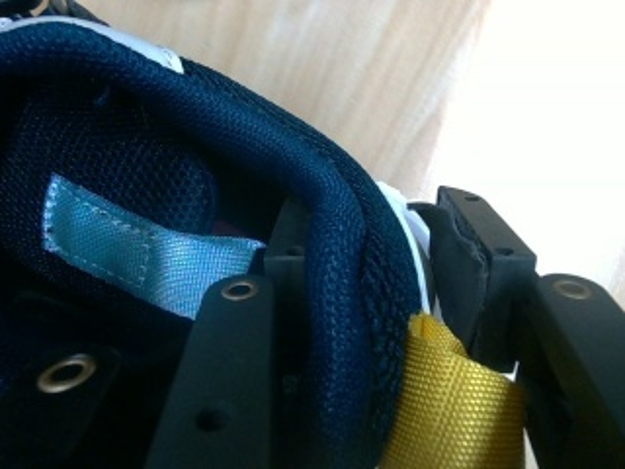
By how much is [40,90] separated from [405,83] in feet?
0.462

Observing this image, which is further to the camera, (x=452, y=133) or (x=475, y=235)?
(x=452, y=133)

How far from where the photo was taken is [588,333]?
6.1 centimetres

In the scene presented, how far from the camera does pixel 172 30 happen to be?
206 millimetres

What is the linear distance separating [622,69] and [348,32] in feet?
0.420

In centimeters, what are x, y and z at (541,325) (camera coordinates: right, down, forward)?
(3.9, 1.6, 6.9)

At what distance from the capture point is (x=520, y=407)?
2.88 inches

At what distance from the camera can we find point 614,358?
0.185 ft

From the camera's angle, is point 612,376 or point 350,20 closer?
point 612,376

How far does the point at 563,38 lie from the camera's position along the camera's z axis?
18.6 cm

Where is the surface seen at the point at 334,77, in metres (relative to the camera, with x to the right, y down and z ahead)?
(0.011, -0.073, 0.196)

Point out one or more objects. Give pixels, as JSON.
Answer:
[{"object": "padded heel collar", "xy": [358, 294]}]

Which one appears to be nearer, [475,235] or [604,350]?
[604,350]

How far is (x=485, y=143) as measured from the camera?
18.7 centimetres

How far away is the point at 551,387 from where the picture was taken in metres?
0.067

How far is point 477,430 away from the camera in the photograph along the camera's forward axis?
0.232 ft

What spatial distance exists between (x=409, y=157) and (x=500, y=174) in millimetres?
42

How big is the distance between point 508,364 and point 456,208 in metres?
0.037
